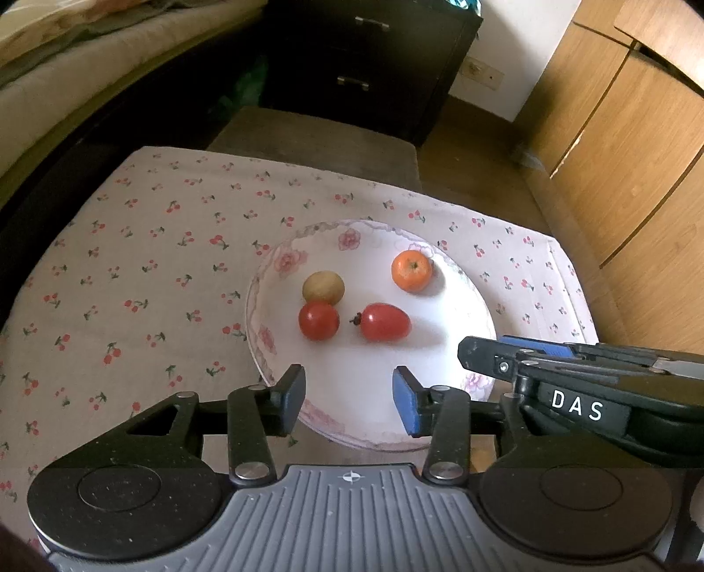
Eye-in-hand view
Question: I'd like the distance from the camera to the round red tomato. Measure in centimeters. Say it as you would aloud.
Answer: twenty-two centimetres

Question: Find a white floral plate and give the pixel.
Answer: (x=462, y=304)

